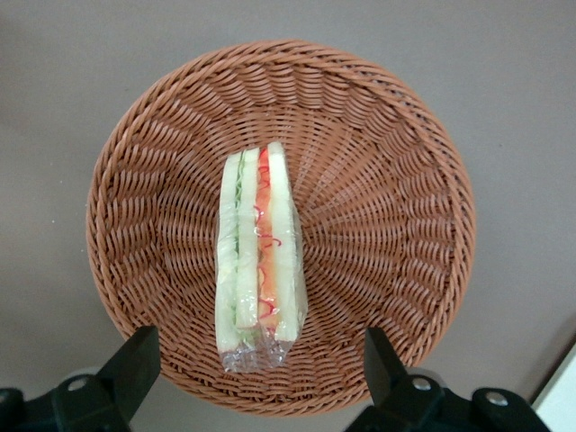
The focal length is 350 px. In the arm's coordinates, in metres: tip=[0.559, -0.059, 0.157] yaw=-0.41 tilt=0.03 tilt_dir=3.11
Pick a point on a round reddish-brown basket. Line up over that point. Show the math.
Round reddish-brown basket: at (382, 193)
Going straight down, the gripper lands at: (270, 300)
Error right in the image ~ 0.086 m
Error up in the image ~ 0.050 m
Image right, in the arm's axes = (cos(yaw), sin(yaw)) = (cos(-0.41), sin(-0.41)) = (0.917, -0.399)
Image up, in the arm's axes = (-sin(yaw), cos(yaw)) = (0.399, 0.917)
Move = error right * image right + error up * image up = 0.086 * (0.917, -0.399) + 0.050 * (0.399, 0.917) = (0.099, 0.012) m
Goal = tip + move = (0.559, -0.059) + (0.099, 0.012) = (0.658, -0.047) m
Length of the move = sqrt(0.099**2 + 0.012**2) = 0.100 m
Lined up before moving (within 0.02 m)? 0.100 >= 0.02, so no
